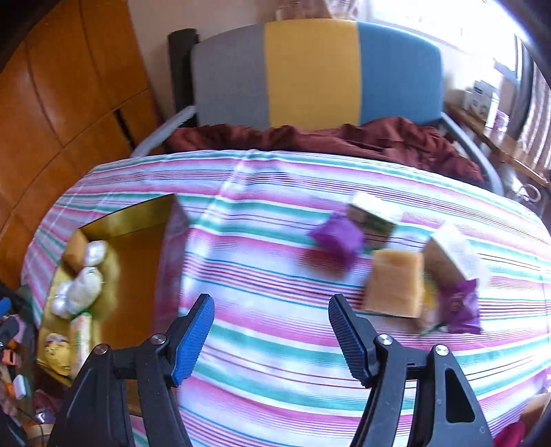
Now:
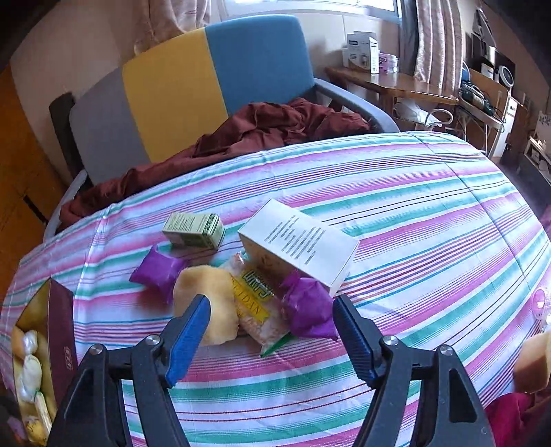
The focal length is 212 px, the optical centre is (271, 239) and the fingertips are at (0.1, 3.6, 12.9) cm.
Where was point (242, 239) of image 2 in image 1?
[429, 243]
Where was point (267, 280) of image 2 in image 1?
[434, 279]
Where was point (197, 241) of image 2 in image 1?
[380, 226]
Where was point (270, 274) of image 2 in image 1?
[437, 275]
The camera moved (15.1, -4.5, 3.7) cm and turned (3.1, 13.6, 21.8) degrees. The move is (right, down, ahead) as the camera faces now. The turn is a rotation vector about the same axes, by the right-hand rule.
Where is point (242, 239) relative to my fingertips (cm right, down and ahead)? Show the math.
In image 1: (429, 243)
Lens distortion: too large to triangulate
Estimated depth ≈ 19.7 cm
Right of the camera = (x − centre x) × depth ÷ focal length = (242 − 271) × 19.7 ÷ 212 = -2.7 cm
Down from the camera = (y − centre y) × depth ÷ focal length = (239 − 239) × 19.7 ÷ 212 = 0.0 cm
From the fingertips = (right, down, depth) − fingertips = (-2.7, 0.0, 19.7) − (0.1, 3.6, 12.9) = (-2.8, -3.6, 6.8) cm
If I closed now, would that point be between the fingertips? no
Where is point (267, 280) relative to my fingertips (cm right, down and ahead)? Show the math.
In image 1: (434, 279)
Lens distortion: too large to triangulate
Estimated depth ≈ 19.2 cm
Right of the camera = (x − centre x) × depth ÷ focal length = (267 − 271) × 19.2 ÷ 212 = -0.4 cm
Down from the camera = (y − centre y) × depth ÷ focal length = (280 − 239) × 19.2 ÷ 212 = 3.7 cm
From the fingertips = (right, down, depth) − fingertips = (-0.4, 3.7, 19.2) − (0.1, 3.6, 12.9) = (-0.5, 0.1, 6.3) cm
If I closed now, would that point be between the fingertips? no
